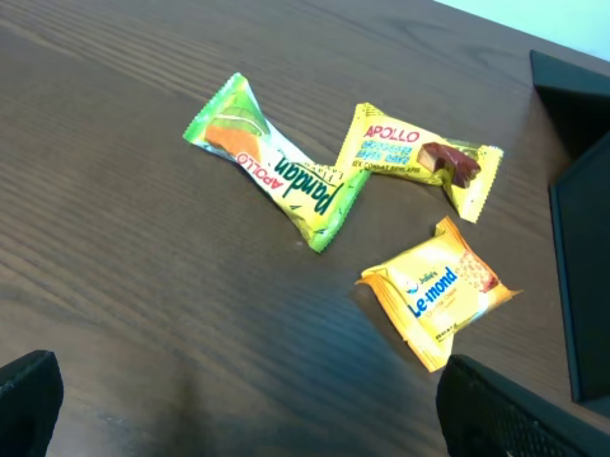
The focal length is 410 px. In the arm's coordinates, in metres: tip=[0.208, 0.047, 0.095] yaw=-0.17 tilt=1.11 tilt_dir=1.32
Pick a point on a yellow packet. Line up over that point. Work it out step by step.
Yellow packet: pixel (437, 287)
Going straight down, the gripper lands at: (204, 451)
Gap right in the image ≈ 0.117 m
Gap up in the image ≈ 0.078 m
Image right, in the arm's axes = (cos(yaw), sin(yaw)) = (cos(-0.17), sin(-0.17)) = (0.986, -0.169)
Image up, in the arm's axes = (-sin(yaw), cos(yaw)) = (0.169, 0.986)
Move = gap right × image right + gap up × image up = 0.117 × (0.986, -0.169) + 0.078 × (0.169, 0.986) = (0.129, 0.057) m
Target = tip + move = (0.208, 0.047) + (0.129, 0.057) = (0.337, 0.104) m
Distance to move = √(0.129² + 0.057²) = 0.141 m
Already lined up (within 0.02 m)? 0.141 ≥ 0.02, so no
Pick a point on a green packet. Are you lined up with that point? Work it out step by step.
Green packet: pixel (313, 189)
Going straight down, the gripper lands at: (204, 451)
Gap right in the image ≈ 0.051 m
Gap up in the image ≈ 0.134 m
Image right, in the arm's axes = (cos(yaw), sin(yaw)) = (cos(-0.17), sin(-0.17)) = (0.986, -0.169)
Image up, in the arm's axes = (-sin(yaw), cos(yaw)) = (0.169, 0.986)
Move = gap right × image right + gap up × image up = 0.051 × (0.986, -0.169) + 0.134 × (0.169, 0.986) = (0.073, 0.124) m
Target = tip + move = (0.208, 0.047) + (0.073, 0.124) = (0.281, 0.171) m
Distance to move = √(0.073² + 0.124²) = 0.144 m
Lined up (within 0.02 m)? 0.144 ≥ 0.02, so no
